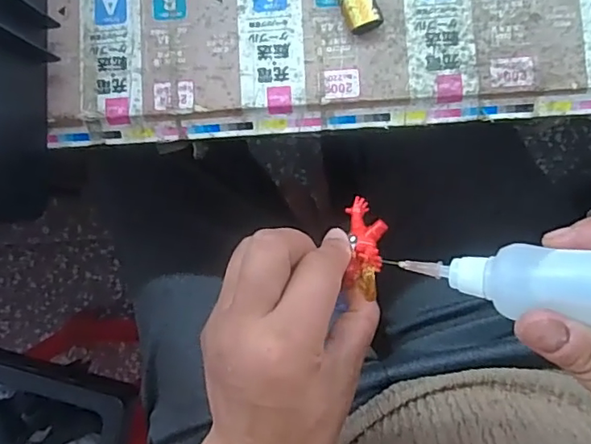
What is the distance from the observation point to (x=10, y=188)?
1.012ft

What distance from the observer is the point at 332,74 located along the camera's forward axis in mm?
305

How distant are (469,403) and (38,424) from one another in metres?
0.407

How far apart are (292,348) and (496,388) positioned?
20.6 centimetres

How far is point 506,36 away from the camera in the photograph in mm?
293

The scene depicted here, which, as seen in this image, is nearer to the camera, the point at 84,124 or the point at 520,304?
the point at 520,304

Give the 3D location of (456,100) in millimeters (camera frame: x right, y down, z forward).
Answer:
(91, -69, 300)

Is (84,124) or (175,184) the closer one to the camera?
(84,124)

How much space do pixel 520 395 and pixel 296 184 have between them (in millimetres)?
703

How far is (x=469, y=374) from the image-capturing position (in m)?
0.382

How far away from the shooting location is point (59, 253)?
3.614ft

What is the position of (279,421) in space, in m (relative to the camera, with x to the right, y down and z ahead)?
(-0.007, 0.086, 0.251)

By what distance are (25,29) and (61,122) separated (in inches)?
2.20

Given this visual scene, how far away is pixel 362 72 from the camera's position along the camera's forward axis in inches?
11.92

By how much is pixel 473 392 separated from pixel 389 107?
0.207m

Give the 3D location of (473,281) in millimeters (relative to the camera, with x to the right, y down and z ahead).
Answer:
(75, 24, 230)

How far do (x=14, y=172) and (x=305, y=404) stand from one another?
0.204 metres

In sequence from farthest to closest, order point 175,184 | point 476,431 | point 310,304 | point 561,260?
point 175,184
point 476,431
point 310,304
point 561,260

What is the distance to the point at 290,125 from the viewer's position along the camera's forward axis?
1.039ft

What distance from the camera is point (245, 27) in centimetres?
30.9

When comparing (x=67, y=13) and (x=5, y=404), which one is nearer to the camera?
(x=67, y=13)

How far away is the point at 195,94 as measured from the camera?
31.3 centimetres

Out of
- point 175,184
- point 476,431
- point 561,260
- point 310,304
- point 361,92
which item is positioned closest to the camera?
point 561,260
